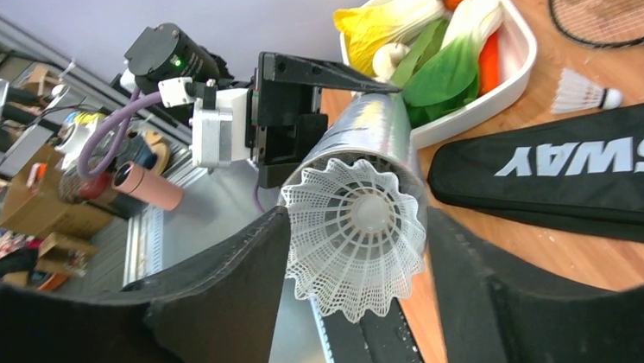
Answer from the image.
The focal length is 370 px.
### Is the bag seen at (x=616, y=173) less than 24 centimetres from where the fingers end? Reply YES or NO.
NO

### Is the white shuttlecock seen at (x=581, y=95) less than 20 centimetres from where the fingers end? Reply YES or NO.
NO

